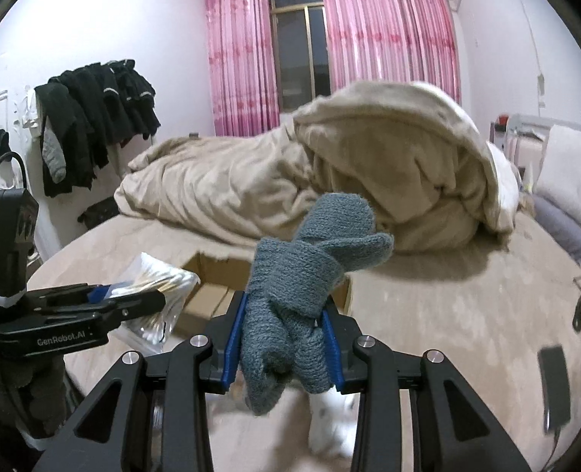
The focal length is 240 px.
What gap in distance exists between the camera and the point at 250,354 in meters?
0.09

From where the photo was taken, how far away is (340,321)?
3.73 inches

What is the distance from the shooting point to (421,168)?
32.8 centimetres

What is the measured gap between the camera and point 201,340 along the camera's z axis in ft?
0.25

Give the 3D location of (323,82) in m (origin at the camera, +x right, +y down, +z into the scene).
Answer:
(0.420, -1.873, 2.420)

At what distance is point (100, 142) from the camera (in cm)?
114.4

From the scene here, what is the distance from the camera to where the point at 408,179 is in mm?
340

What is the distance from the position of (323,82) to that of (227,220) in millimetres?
2689

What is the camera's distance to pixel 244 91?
2514 millimetres

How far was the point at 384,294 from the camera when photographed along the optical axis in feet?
1.22

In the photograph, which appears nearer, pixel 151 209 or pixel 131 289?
pixel 131 289

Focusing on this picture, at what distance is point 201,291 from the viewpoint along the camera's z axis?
0.38 meters

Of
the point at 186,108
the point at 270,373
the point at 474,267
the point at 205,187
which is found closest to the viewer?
the point at 270,373

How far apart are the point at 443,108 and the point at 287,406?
0.46 m

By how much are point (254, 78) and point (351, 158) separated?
9.066ft

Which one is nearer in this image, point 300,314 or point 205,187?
point 300,314

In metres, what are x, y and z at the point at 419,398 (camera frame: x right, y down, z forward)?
(0.045, 0.055, 0.057)

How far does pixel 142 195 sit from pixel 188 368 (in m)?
0.80

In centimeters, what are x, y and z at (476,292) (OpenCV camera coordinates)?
(36.6, 11.0, 34.4)

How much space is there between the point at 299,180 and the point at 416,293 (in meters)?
0.33

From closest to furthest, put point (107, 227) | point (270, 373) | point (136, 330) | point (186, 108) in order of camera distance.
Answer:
point (270, 373) < point (136, 330) < point (107, 227) < point (186, 108)

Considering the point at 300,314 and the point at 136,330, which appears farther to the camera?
the point at 136,330

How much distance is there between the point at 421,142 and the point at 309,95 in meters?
2.77
